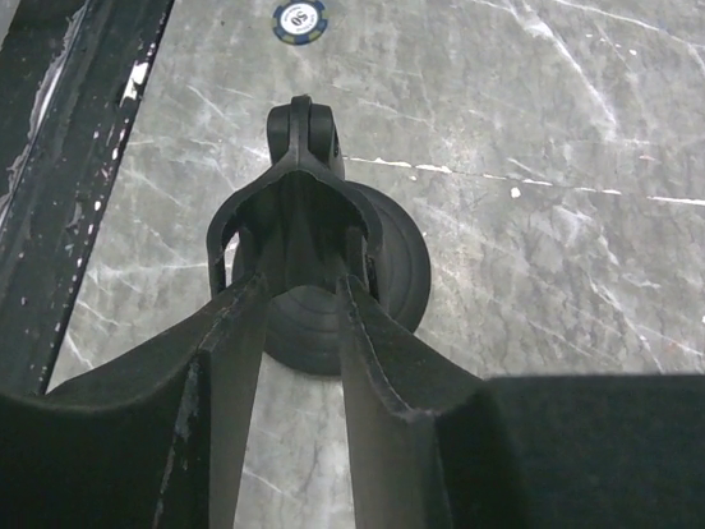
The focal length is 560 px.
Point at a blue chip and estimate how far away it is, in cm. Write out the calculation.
Pixel: (300, 18)
Edges: (272, 21), (327, 21)
Size in pixels = 327 - 272 = 55 px
Real size ≈ 3.9 cm
Depth = focal length · real size / size in pixels = 560 · 3.9 / 55 = 39.7 cm
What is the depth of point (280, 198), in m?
0.152
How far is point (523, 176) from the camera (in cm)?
33.7
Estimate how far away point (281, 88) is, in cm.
37.6
